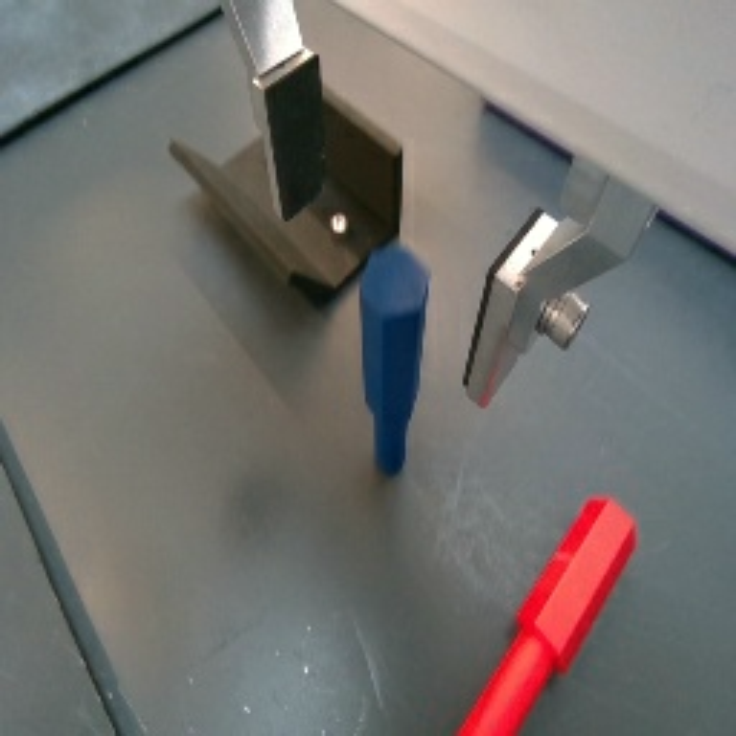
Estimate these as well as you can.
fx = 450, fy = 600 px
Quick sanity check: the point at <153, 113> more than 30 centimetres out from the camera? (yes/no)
yes
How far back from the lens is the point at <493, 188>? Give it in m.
approx. 0.303 metres
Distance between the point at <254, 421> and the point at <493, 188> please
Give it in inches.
approx. 7.7 inches
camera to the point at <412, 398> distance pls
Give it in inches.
approx. 6.8 inches
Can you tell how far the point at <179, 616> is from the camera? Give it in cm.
approx. 19.6 centimetres
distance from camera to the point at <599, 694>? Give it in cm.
approx. 17.8 centimetres
